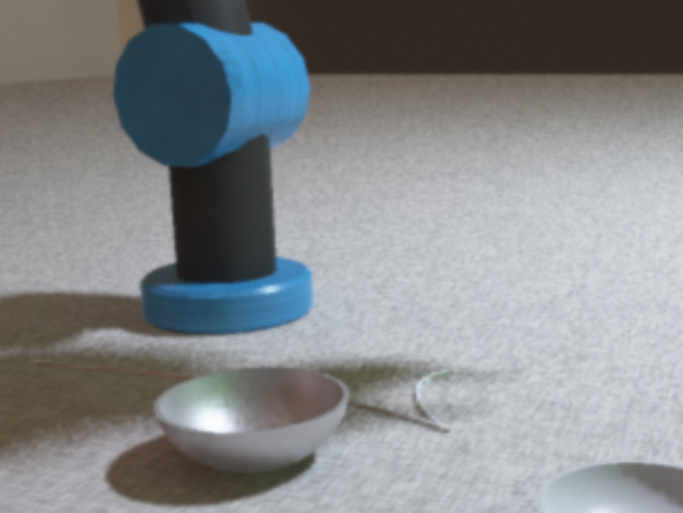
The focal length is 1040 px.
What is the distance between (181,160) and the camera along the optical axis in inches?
32.47

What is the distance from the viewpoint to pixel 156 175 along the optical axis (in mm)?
1770

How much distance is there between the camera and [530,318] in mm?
851

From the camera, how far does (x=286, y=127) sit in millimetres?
886

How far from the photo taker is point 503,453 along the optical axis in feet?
1.920

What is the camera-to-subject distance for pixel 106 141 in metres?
2.318
